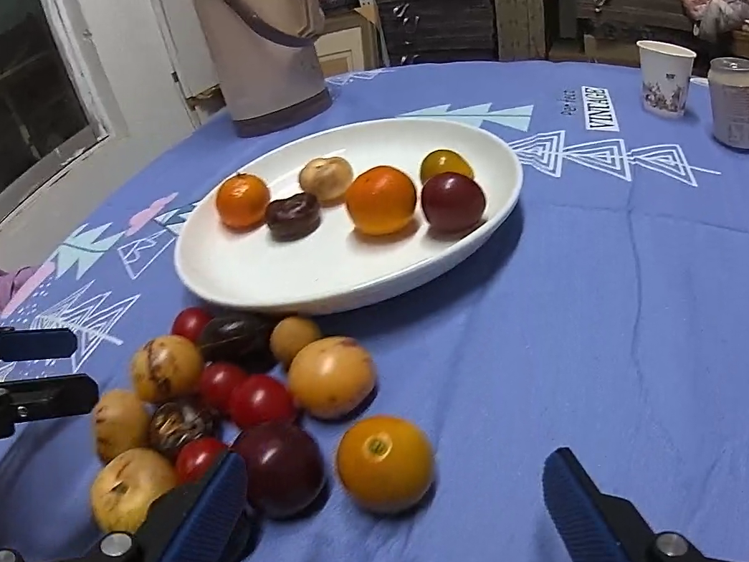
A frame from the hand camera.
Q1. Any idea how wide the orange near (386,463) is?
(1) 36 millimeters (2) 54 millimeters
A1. 1

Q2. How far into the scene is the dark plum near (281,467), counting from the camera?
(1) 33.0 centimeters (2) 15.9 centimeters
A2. 2

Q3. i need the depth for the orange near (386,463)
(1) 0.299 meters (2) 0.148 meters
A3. 2

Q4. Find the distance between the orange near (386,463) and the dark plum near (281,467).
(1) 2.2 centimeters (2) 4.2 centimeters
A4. 2

